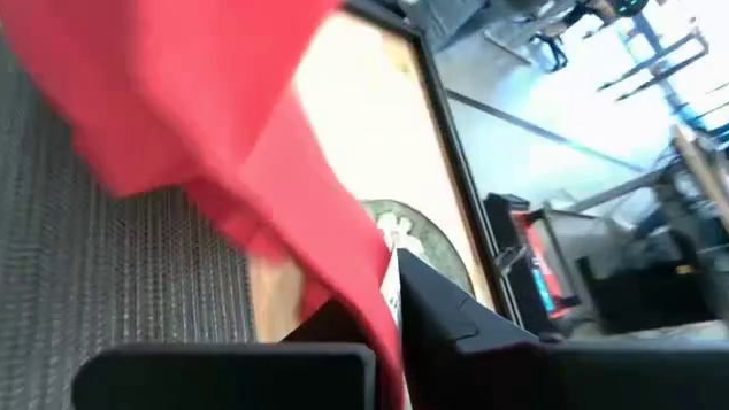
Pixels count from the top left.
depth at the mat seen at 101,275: 251 mm
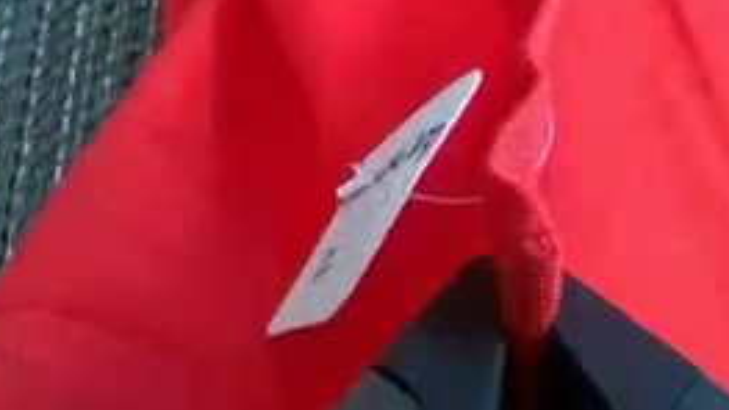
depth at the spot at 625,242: 201 mm
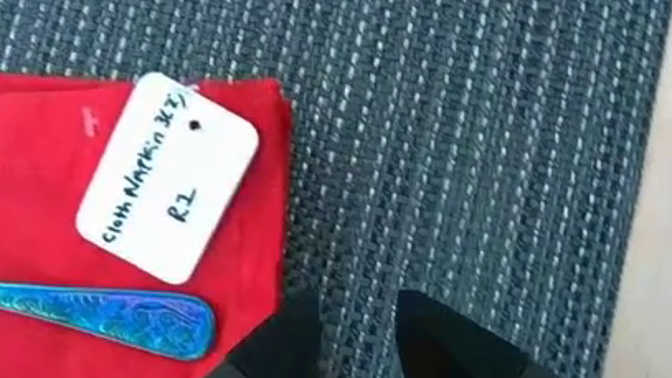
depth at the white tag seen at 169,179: 143 mm
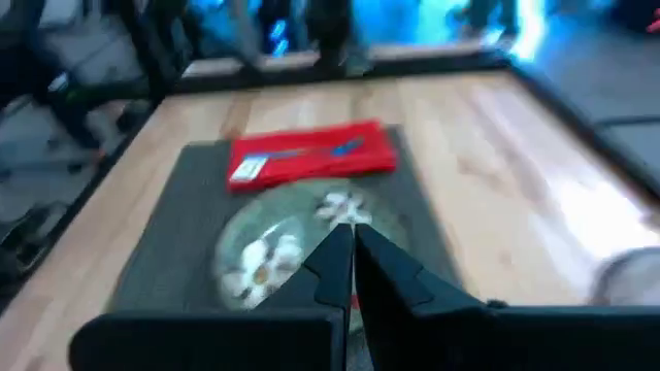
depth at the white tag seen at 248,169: 487 mm
